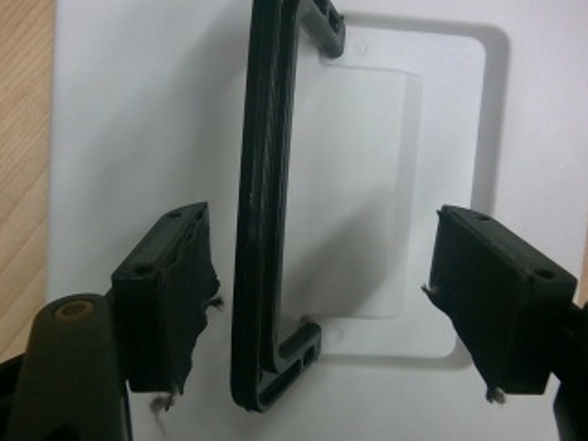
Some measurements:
[request] camera to the point at <131, 129> distance pls
(Unit: cm)
[reply] It's 12.8 cm away.
[request] At what distance from the camera does the point at <76, 67> appear? (Unit: cm)
[reply] It's roughly 12.5 cm from the lens.
[request] Which is closest to the camera between the point at <72, 331> and the point at <526, 78>?
[reply] The point at <72, 331>, I think.
[request] Need depth of the point at <72, 94> from the camera. (Unit: cm)
[reply] Estimated at 12.6 cm.
